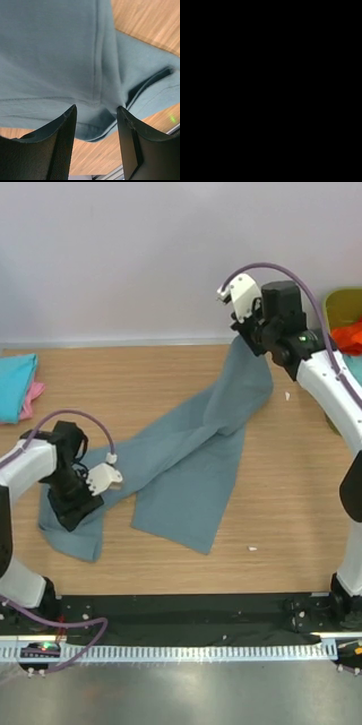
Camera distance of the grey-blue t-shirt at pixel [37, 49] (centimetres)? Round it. 11
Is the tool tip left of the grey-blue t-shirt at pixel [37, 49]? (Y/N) N
